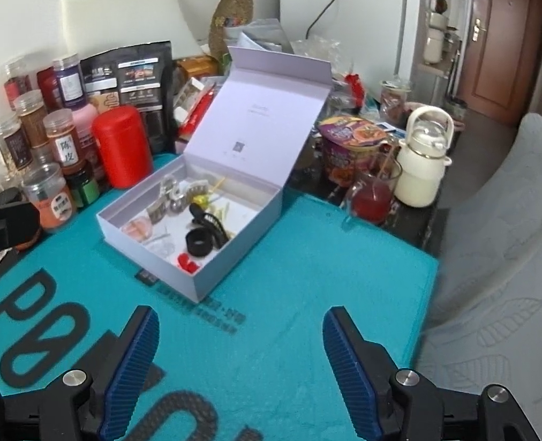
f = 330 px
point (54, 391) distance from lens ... 0.064 meters
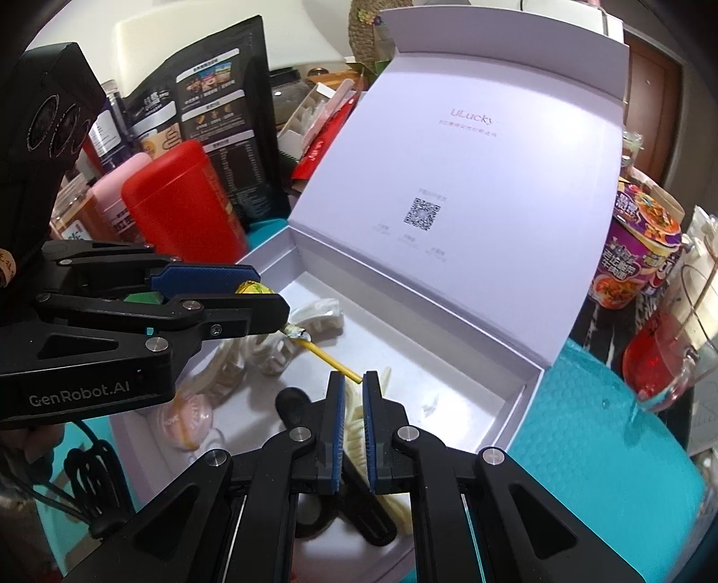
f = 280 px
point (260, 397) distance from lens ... 0.195 meters
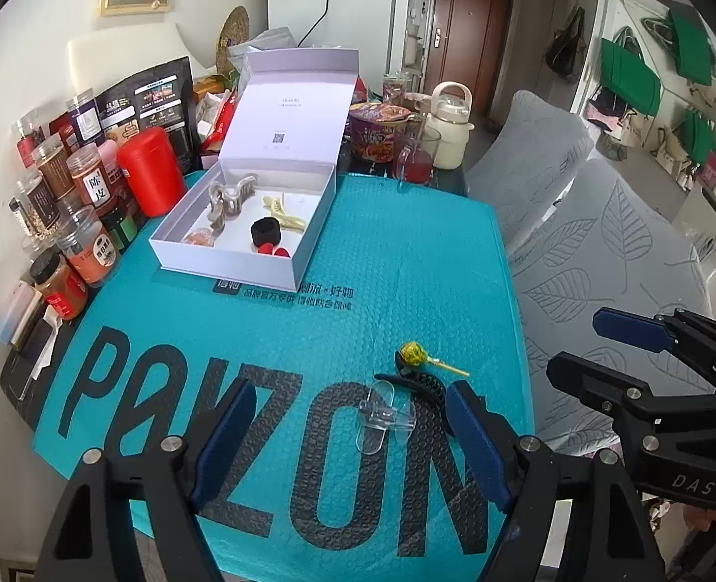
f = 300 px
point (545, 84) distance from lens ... 1.782 meters
